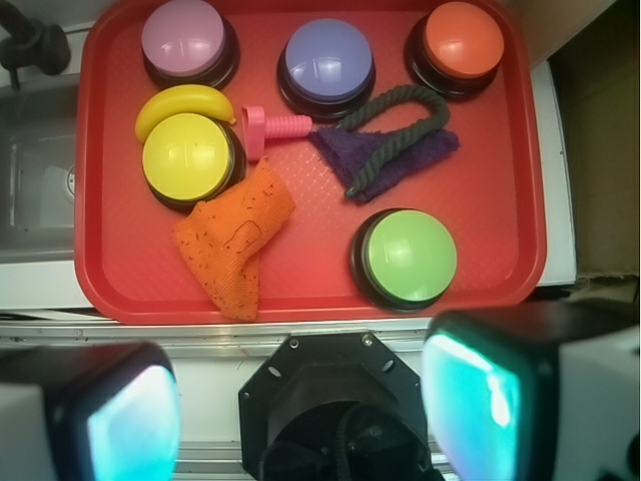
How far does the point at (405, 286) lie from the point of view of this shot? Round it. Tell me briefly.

Roughly 24 cm from the viewpoint.

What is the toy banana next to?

The toy banana is next to the yellow button, on the tray.

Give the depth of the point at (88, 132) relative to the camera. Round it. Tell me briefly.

27 cm.

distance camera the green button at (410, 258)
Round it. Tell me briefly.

Estimated at 24 cm.

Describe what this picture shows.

A tray holds five round push buttons, a toy banana, a pink plastic bolt, a piece of dark rope and two cloths, with a robot gripper in front of it.

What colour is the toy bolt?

Pink

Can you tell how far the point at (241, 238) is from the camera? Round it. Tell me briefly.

That's 24 cm.

